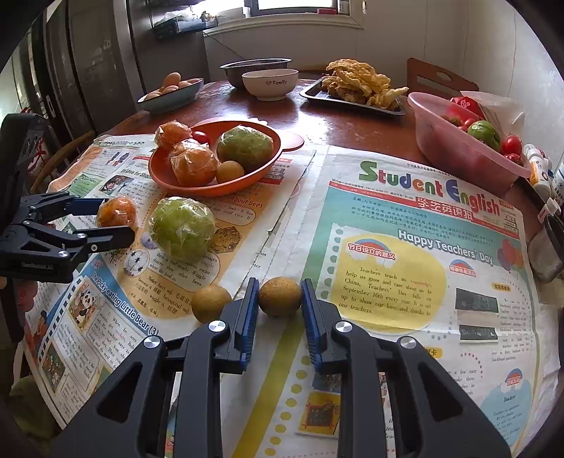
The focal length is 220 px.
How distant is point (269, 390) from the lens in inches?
3.65

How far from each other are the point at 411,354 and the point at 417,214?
0.145m

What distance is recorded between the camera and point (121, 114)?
0.695 metres

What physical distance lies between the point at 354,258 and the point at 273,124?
24.2 cm

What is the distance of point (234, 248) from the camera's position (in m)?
0.153

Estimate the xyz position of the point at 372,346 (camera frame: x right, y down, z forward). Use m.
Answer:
(0.033, 0.040, 0.063)

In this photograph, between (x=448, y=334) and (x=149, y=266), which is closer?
(x=448, y=334)

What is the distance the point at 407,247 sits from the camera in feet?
0.472

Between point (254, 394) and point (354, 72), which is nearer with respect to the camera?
point (254, 394)

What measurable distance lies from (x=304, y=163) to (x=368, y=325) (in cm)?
16.5

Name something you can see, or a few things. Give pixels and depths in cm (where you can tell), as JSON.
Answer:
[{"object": "orange plate", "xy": [162, 174]}, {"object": "wrapped green fruit", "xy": [182, 227], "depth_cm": 12.4}]

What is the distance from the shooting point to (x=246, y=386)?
0.094m

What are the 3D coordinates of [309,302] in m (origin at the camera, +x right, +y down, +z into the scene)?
(0.014, 0.033, 0.097)

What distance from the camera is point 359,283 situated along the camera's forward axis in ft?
0.427

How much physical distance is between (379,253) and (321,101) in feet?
1.035

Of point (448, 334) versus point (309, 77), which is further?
point (309, 77)

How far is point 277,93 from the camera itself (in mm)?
355

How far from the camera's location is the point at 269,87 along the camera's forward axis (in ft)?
1.107
